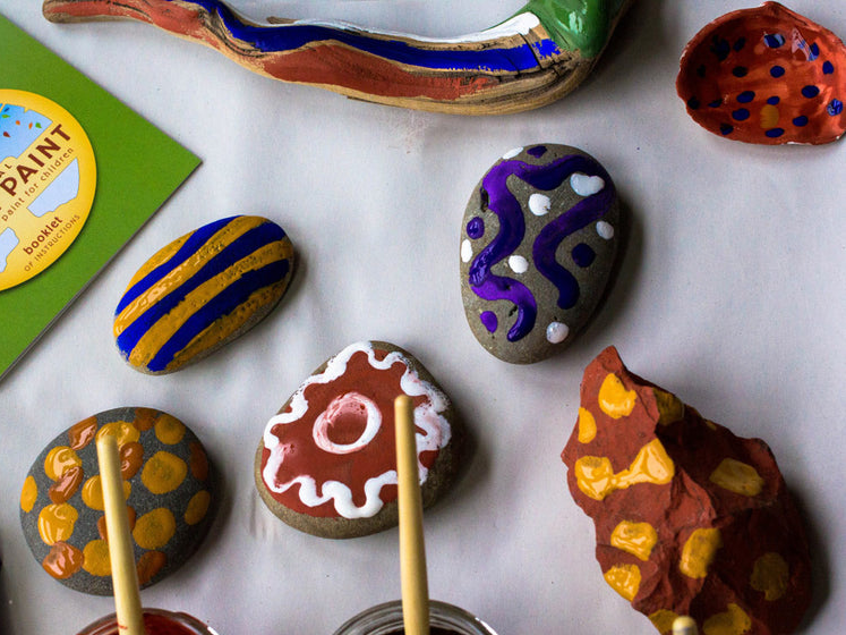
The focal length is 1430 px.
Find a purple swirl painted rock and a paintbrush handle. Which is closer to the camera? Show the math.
Purple swirl painted rock: pixel (537, 251), depth ≈ 54.4 cm
Paintbrush handle: pixel (410, 533), depth ≈ 43.2 cm
Compare the depths: 43.2 < 54.4
Answer: paintbrush handle
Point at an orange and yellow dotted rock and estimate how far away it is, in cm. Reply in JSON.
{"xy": [686, 513], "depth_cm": 49.1}
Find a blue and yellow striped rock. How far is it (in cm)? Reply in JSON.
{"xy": [202, 293], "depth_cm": 57.0}
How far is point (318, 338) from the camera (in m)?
0.574
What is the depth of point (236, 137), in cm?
61.0
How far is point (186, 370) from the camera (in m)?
0.578
